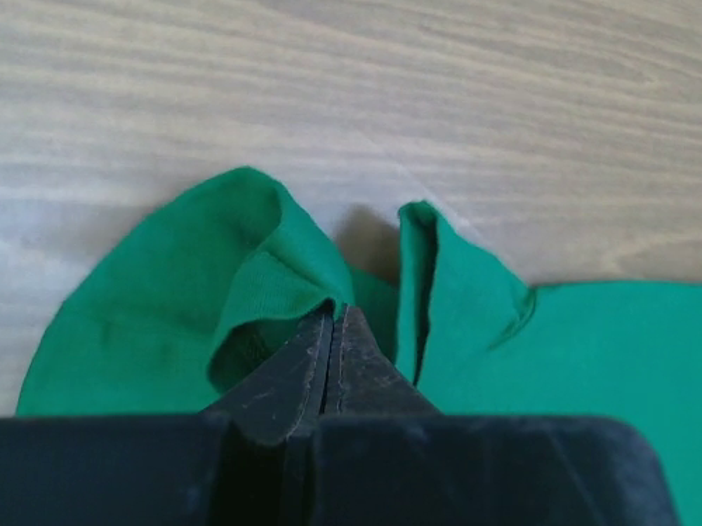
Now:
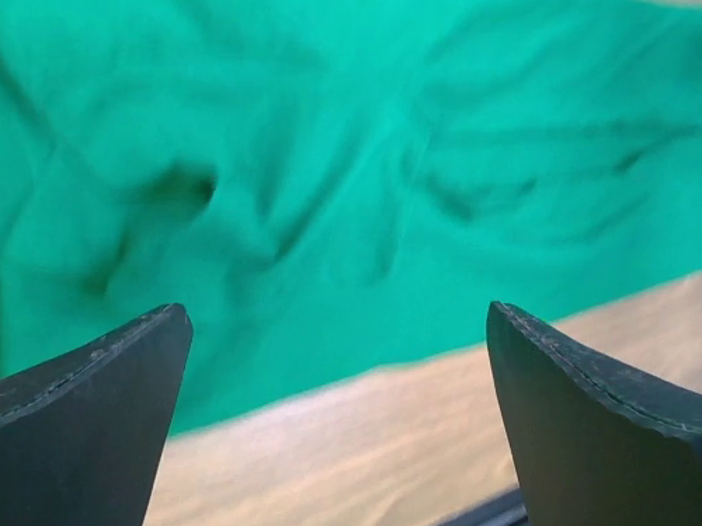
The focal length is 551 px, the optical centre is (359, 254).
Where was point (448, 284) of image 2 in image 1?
out of view
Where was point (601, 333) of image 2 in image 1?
out of view
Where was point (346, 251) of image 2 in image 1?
out of view
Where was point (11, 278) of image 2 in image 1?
out of view
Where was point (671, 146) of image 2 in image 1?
out of view
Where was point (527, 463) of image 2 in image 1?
on the gripper
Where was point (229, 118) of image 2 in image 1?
out of view
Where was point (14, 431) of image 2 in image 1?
on the gripper
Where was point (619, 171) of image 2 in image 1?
out of view
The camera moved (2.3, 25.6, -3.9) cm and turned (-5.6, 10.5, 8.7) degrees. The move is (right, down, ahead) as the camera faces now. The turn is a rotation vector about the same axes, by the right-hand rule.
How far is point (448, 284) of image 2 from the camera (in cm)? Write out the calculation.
In image 1: out of view, so can't triangulate
Depth ≈ 34.0 cm
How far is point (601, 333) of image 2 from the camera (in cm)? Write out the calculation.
In image 1: out of view, so can't triangulate
Depth ≈ 42.6 cm
